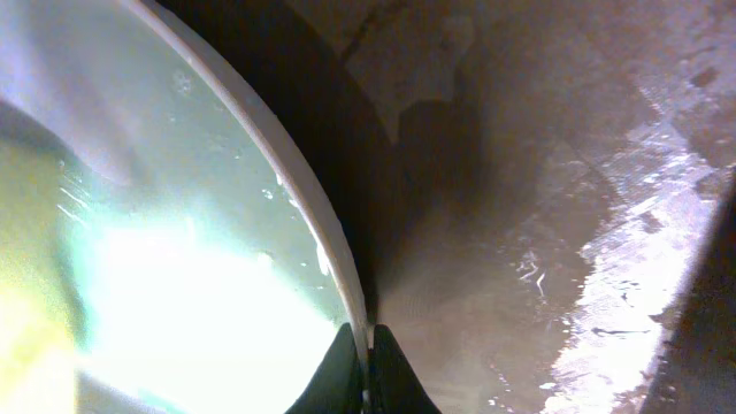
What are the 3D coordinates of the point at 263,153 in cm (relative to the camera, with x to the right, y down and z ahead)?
(-2.5, -1.3, 9.2)

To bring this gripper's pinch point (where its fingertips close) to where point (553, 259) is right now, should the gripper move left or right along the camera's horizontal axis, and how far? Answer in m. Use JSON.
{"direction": "right", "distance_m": 0.041}

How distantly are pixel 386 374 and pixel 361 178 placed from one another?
42 mm

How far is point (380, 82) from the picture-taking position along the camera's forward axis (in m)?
0.08

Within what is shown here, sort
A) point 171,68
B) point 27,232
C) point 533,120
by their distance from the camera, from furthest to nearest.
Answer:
point 27,232 → point 171,68 → point 533,120

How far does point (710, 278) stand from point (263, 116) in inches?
3.87

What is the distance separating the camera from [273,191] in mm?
101

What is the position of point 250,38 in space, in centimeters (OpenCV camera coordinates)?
(-2.5, -3.7, 8.1)

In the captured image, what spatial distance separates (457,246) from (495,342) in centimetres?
2.9

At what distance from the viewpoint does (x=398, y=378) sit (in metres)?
0.07

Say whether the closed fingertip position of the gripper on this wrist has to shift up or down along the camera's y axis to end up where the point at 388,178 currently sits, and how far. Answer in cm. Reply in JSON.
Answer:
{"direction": "up", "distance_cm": 4.1}

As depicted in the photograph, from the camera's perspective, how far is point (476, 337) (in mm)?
95

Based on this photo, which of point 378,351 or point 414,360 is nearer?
point 378,351

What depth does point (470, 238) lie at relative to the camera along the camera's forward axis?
0.276ft

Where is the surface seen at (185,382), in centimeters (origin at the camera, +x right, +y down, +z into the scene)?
(-7.2, 7.1, 14.8)

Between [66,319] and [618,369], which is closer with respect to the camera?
[618,369]

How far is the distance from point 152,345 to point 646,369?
163 millimetres

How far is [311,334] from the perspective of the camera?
11.7 cm

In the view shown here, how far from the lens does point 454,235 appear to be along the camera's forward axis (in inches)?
3.35

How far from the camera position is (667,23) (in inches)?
2.26

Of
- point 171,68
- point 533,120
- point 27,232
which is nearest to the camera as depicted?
point 533,120

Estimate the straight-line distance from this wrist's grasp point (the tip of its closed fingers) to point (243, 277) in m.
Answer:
0.05

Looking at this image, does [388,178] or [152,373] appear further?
[152,373]

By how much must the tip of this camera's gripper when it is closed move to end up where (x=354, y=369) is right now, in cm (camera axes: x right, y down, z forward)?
(-0.2, -0.3, -2.3)

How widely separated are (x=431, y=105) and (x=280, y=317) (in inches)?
3.24

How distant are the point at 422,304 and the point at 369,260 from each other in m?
0.02

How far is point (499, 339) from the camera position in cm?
9.3
